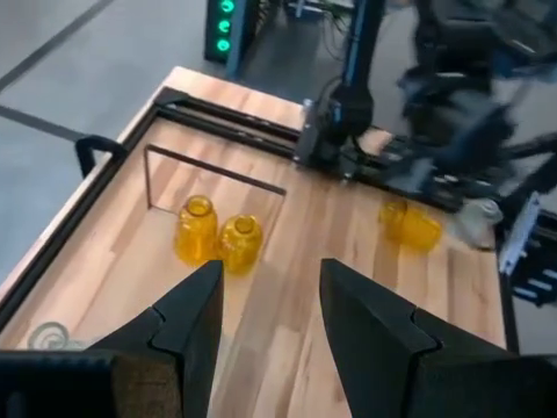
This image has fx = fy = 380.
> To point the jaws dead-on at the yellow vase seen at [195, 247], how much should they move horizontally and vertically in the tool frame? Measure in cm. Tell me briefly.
It's 7.8 centimeters left and 17.3 centimeters down.
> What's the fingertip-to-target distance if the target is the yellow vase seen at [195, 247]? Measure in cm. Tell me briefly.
It measures 42.9 centimeters.
